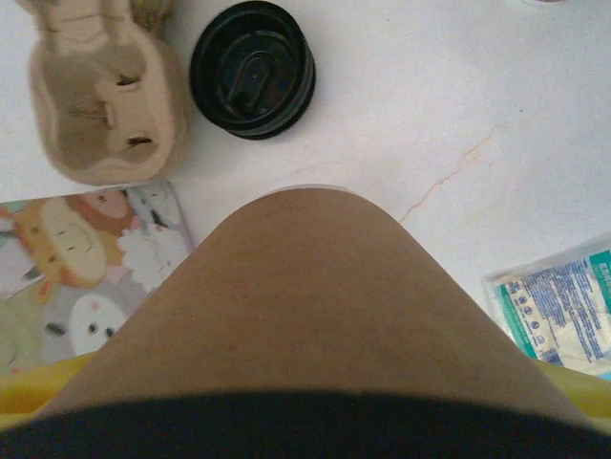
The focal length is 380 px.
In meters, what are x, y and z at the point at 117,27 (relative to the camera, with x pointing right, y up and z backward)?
(-0.123, 0.133, -0.245)

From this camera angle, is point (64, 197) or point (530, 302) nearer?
point (64, 197)

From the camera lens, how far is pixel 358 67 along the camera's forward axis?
0.941 ft

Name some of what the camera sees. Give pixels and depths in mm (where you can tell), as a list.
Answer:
- round black lid [253,69]: 276 mm
- takeout coffee cup [305,306]

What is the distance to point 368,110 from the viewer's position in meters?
0.290

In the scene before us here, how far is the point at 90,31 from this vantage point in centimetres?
24.5

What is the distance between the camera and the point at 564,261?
27.6cm

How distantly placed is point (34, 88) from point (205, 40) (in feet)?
0.408

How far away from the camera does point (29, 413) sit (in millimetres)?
62

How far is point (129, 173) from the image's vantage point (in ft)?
0.854

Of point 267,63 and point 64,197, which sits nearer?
point 64,197

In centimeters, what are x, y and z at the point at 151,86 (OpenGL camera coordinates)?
(-10.0, 9.4, -24.6)

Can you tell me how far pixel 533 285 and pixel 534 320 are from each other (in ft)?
0.087

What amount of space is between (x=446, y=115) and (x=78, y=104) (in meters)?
0.276

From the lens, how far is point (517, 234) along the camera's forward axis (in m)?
0.283

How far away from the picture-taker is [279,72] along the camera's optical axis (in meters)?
0.270

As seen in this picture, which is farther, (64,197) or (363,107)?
(363,107)

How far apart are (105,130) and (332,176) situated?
0.185 m
